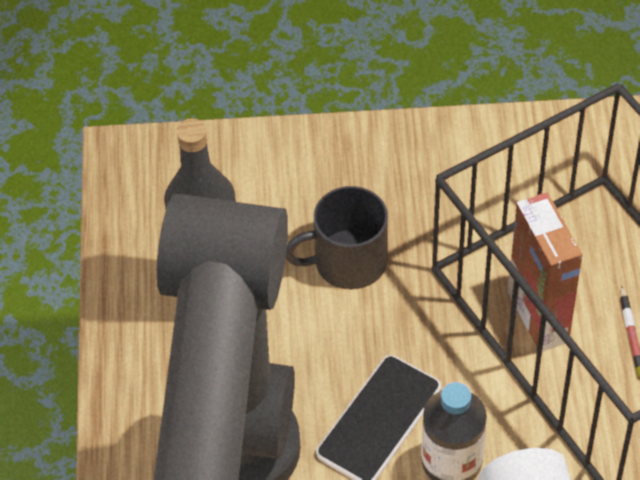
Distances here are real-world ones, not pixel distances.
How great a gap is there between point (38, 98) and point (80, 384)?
1414 mm

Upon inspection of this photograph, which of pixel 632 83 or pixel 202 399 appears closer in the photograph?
pixel 202 399

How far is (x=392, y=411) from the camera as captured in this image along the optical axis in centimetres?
214.8

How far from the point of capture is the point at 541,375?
2.179 meters

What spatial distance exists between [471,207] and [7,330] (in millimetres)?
1258

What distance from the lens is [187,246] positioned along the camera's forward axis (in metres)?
1.801

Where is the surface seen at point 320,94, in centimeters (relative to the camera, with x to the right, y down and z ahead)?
(0.1, -25.8, 350.9)

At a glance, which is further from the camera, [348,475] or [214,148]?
[214,148]

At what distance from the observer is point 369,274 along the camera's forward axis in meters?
2.233

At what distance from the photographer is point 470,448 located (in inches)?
80.34

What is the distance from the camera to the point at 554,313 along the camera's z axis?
2.137 metres

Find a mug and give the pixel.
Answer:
(347, 238)

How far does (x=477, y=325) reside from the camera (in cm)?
220.7

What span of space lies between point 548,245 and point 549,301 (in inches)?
2.97

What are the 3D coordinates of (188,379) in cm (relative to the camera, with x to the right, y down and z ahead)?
(-11.6, 12.3, 174.7)

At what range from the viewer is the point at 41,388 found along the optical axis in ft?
10.413

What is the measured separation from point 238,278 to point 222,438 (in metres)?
0.157

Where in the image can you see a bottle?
(453, 434)

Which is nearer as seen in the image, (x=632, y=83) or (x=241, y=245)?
(x=241, y=245)
